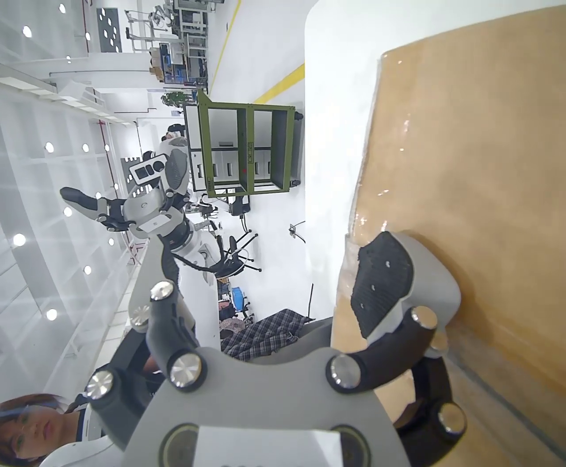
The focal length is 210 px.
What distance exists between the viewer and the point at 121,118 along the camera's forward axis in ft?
16.411

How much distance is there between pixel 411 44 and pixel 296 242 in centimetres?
181.3

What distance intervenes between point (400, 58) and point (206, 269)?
39.9 centimetres

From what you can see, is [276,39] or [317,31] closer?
[317,31]

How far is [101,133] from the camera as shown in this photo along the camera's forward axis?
5.147m

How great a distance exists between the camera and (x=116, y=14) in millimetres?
4038

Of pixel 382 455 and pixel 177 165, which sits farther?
pixel 177 165

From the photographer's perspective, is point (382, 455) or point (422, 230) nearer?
point (382, 455)

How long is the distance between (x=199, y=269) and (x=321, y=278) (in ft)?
0.927

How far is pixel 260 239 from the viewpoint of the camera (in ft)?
9.184

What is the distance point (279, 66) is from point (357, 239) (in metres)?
2.206

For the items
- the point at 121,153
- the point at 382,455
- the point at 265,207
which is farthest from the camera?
the point at 121,153

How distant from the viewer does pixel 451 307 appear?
0.235 feet

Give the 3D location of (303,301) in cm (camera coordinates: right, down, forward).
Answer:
(25.8, 64.7, 187.4)

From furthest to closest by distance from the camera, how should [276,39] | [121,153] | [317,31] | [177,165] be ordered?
[121,153]
[276,39]
[317,31]
[177,165]

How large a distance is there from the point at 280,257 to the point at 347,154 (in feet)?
6.434

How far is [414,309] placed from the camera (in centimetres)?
6.7

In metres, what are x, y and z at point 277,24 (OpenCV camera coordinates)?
(0.036, -1.791, 1.747)

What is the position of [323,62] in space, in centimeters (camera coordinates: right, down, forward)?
(8.5, -28.4, 34.6)

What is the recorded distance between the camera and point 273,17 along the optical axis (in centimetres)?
176.7

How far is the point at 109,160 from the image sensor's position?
5.339m

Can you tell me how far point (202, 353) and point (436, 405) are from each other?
7.2 cm

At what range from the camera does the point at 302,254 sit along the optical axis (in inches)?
71.18
